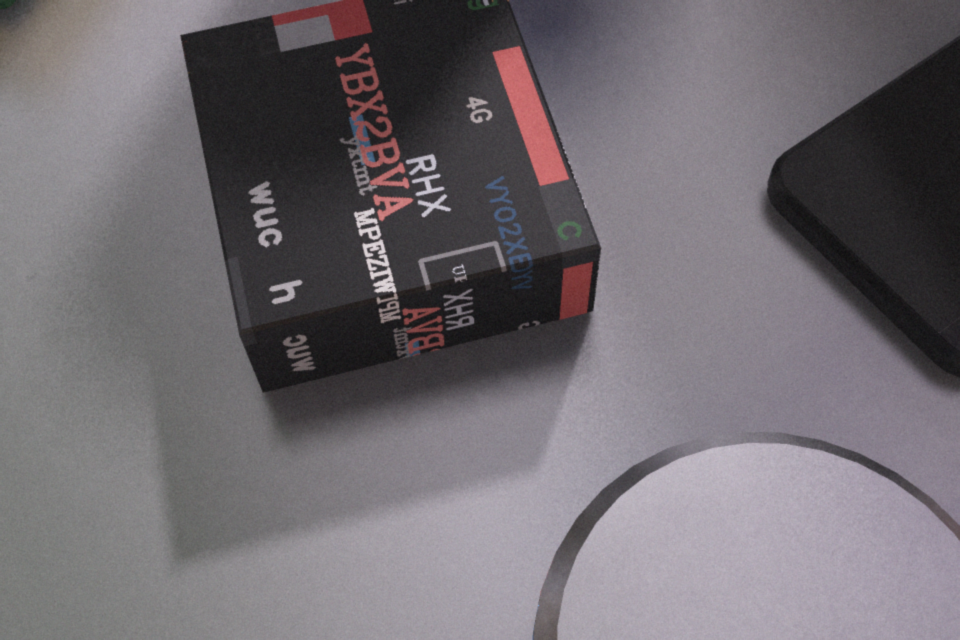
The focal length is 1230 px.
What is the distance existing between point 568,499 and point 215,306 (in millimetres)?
93

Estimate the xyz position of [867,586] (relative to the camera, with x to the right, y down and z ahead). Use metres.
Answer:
(0.067, 0.046, 0.213)

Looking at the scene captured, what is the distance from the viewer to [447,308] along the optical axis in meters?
0.26

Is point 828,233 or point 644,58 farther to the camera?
point 644,58

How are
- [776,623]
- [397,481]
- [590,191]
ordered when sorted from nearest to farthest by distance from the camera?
[776,623], [397,481], [590,191]

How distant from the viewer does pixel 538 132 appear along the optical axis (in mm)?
269

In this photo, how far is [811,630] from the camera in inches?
8.24

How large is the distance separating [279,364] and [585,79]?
11.1 centimetres

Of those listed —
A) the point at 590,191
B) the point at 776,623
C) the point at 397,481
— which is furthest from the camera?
the point at 590,191

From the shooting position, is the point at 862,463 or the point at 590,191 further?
the point at 590,191

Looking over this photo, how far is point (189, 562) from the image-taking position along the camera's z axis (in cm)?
25.3

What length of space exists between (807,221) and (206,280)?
0.459 feet

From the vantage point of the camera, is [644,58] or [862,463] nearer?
[862,463]

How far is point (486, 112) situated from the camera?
0.891 feet

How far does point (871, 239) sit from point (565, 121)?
3.13 inches

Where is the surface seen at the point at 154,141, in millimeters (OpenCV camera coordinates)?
(-81, -44, 305)

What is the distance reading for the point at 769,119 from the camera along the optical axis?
0.30 metres

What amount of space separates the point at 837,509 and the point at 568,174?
0.297ft

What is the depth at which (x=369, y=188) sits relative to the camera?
26.3 centimetres

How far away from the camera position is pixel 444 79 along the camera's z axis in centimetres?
27.6

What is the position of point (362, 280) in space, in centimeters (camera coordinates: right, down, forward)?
(-2.4, -0.8, 25.2)

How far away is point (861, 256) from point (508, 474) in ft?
0.31

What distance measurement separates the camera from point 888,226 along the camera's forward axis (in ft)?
0.92
